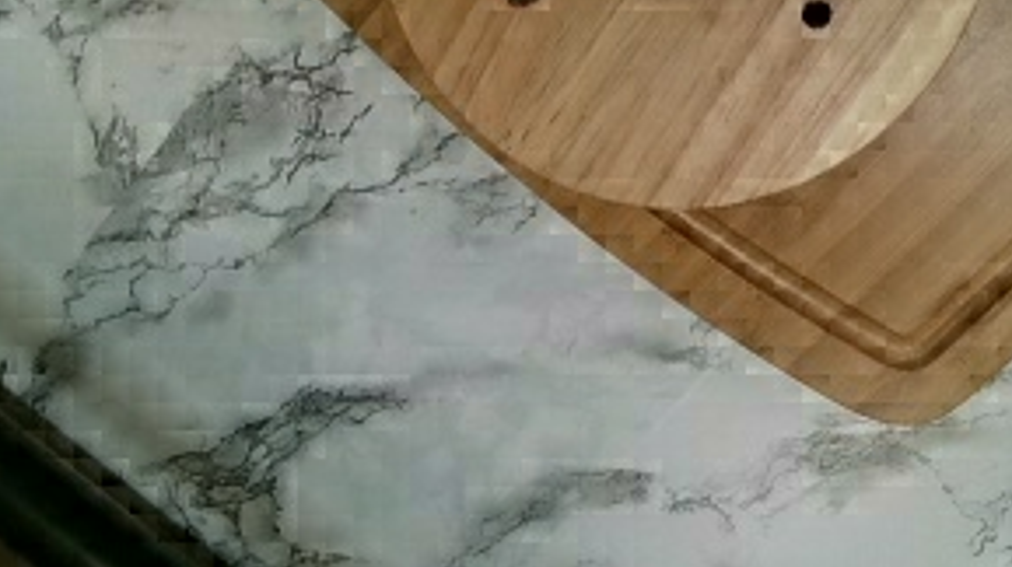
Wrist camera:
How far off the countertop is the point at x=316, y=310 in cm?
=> Around 0.0 centimetres
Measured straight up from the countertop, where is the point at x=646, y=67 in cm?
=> Around 4.7 centimetres
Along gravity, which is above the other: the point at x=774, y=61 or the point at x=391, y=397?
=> The point at x=774, y=61
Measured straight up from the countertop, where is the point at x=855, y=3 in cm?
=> Around 4.7 centimetres
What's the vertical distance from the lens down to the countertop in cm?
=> Around 29.6 centimetres
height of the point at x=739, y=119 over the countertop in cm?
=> Around 4.6 centimetres
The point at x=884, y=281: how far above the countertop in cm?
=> Around 1.9 centimetres
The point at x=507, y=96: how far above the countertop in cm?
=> Around 4.6 centimetres
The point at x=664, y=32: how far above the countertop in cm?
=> Around 4.7 centimetres
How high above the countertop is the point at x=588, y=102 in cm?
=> Around 4.7 centimetres
